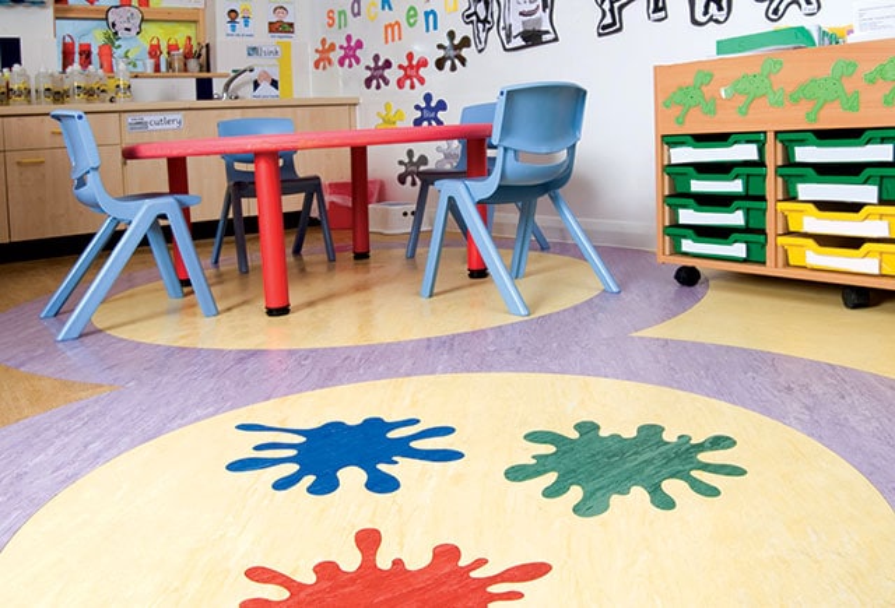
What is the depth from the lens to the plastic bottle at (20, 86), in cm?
499.2
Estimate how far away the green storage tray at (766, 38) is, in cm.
307.4
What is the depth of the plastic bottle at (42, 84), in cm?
515.2
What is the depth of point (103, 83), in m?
5.35
